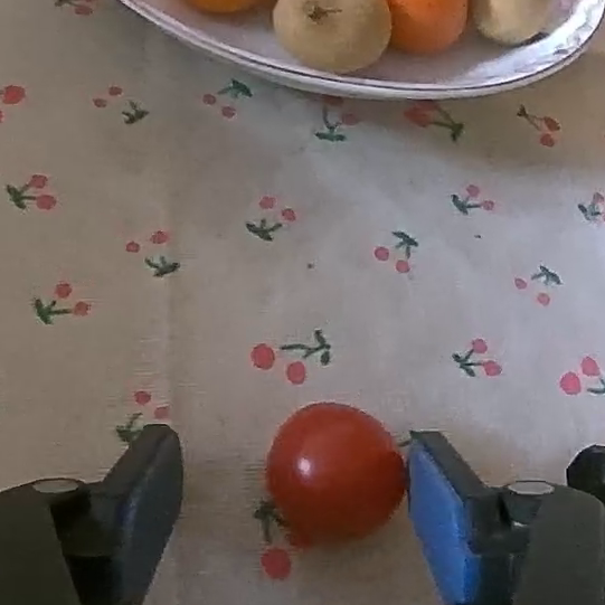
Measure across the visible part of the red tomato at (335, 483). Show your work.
True size ≈ 2.8 cm
Edge pixels: (329, 403), (340, 542)
Apparent size = √((340 - 329)² + (542 - 403)²) = 139 px
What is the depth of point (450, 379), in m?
0.204
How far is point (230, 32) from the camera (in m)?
0.230
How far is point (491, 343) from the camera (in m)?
0.212
